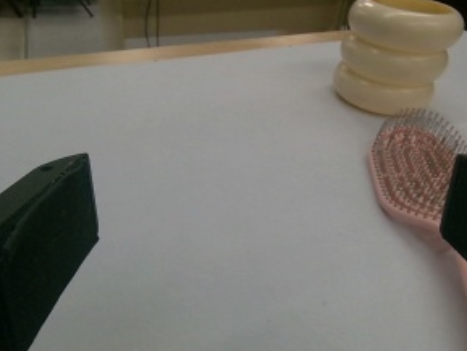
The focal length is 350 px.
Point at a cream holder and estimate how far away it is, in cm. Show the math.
Location: (408, 26)
Opposite edges: (344, 41), (445, 67)
Apparent size = sqrt((445 - 344)^2 + (67 - 41)^2) = 104 px
Physical size ≈ 9.8 cm
Distance = focal length * physical size / apparent size = 350 * 9.8 / 104 = 33.0 cm
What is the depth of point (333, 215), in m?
0.235
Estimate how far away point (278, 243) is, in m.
0.213
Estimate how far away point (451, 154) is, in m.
0.289
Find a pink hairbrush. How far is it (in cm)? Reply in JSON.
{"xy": [417, 146], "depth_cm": 29.6}
